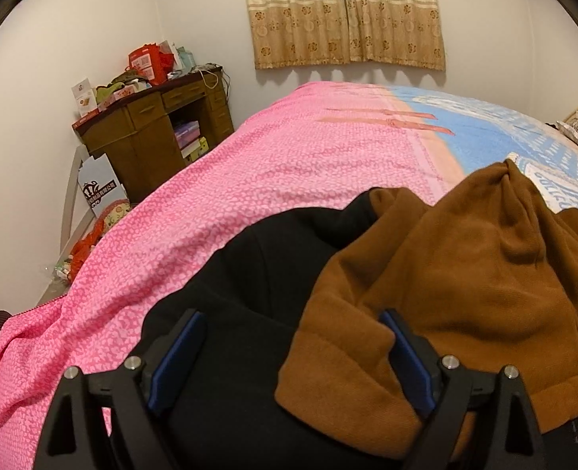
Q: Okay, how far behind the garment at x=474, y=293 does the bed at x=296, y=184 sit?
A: 15.1 centimetres
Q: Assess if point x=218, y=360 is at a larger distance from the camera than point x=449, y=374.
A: yes
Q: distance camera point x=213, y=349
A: 9.6 centimetres
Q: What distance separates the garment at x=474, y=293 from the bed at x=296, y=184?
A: 18.5 centimetres
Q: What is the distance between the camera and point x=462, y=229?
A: 10.8 centimetres
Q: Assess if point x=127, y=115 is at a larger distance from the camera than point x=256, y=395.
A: yes
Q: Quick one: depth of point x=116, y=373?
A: 5.6 centimetres
